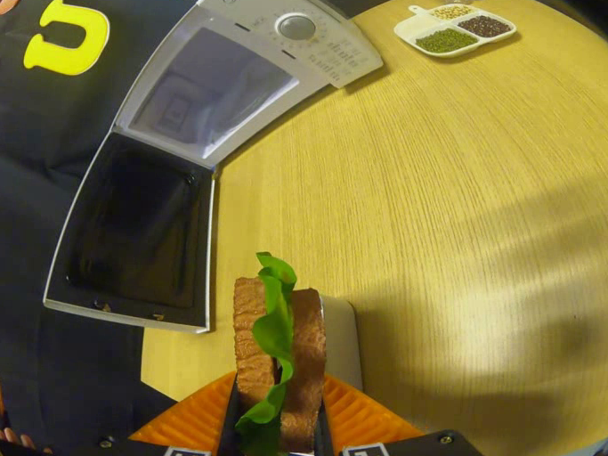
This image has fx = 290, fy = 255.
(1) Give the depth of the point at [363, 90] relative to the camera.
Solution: 13.3 inches
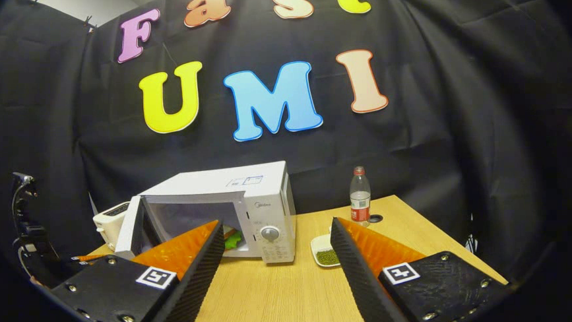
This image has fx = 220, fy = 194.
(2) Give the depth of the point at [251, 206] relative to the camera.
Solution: 17.5 inches
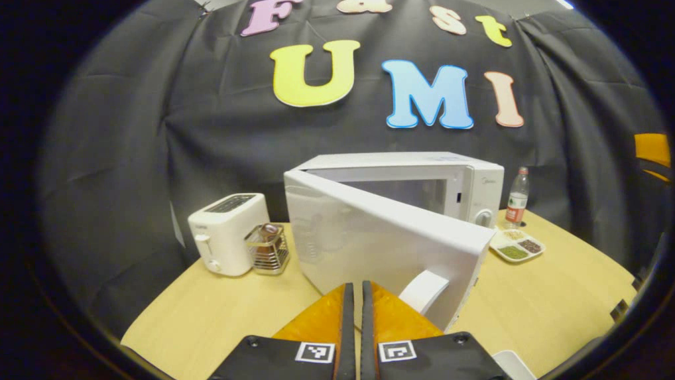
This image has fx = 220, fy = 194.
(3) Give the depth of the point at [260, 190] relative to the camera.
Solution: 29.6 inches
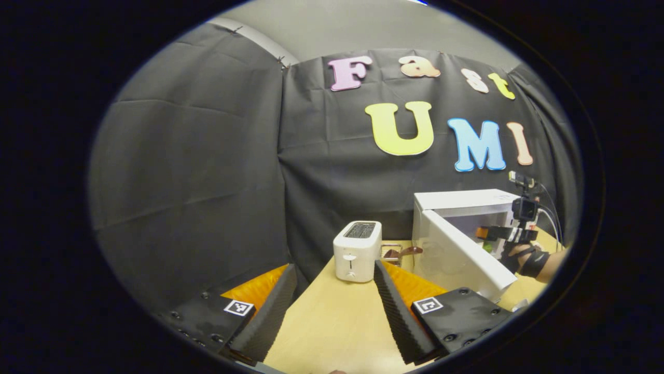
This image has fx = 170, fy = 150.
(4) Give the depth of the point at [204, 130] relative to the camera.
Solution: 17.5 inches
